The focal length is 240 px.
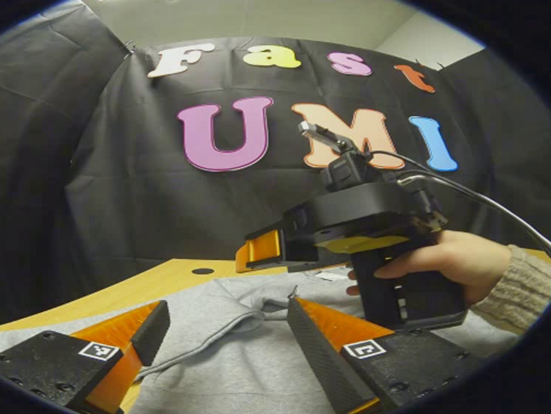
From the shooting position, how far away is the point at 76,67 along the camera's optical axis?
0.454 meters

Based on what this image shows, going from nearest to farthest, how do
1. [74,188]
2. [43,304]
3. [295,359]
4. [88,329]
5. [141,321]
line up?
[88,329] < [141,321] < [295,359] < [43,304] < [74,188]

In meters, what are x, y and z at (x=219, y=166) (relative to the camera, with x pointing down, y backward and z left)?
(-0.139, -0.679, 0.165)

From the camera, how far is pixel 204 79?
725mm

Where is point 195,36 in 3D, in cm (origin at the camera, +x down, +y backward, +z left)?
(-93.9, -79.9, 32.1)

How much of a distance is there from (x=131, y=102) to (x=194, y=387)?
0.947 metres

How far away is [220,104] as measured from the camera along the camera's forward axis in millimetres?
715

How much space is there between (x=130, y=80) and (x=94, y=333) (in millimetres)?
1009

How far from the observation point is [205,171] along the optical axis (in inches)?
26.72

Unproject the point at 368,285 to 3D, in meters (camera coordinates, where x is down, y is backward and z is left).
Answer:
(0.070, -0.171, -0.078)

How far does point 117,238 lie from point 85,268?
0.556 ft

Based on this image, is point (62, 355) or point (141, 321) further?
point (141, 321)

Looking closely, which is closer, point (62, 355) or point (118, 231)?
point (62, 355)

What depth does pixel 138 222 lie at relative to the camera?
0.638 metres

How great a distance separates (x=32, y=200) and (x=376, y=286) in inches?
29.65

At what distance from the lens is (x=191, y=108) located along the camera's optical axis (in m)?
0.694

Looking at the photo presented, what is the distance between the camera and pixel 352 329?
0.324 ft

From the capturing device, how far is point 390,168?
0.730 metres

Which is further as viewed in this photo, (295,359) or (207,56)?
(207,56)

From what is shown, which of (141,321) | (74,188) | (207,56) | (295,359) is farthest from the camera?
(207,56)

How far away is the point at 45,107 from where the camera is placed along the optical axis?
0.374 m

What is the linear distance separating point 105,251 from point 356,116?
3.255ft

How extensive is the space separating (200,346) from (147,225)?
60.4 centimetres
